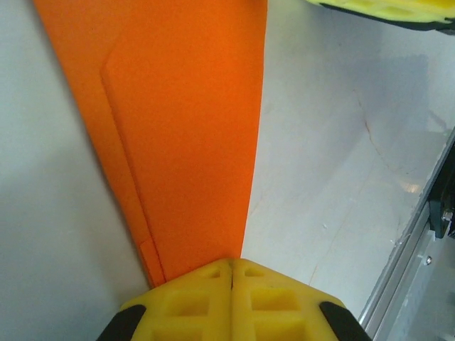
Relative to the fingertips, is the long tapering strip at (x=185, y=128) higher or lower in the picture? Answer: higher
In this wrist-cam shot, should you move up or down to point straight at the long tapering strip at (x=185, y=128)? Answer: up
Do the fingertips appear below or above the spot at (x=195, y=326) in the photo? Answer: above
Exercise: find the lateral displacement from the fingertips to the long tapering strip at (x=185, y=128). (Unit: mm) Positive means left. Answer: +12
